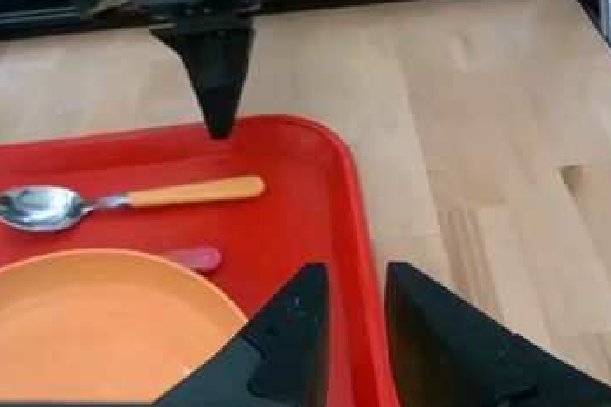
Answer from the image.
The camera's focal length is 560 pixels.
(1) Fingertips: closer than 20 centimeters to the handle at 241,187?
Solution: nope
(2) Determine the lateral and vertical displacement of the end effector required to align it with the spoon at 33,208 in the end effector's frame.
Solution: 20.9 centimeters to the left / 9.2 centimeters down
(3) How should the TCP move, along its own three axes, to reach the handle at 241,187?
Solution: 5.7 centimeters to the left / 7.6 centimeters down / 28.3 centimeters forward
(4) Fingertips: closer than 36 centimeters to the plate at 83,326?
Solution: yep
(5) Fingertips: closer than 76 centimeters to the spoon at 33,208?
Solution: yep
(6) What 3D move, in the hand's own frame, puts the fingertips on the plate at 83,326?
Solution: 14.4 centimeters to the left / 13.2 centimeters down / 19.0 centimeters forward
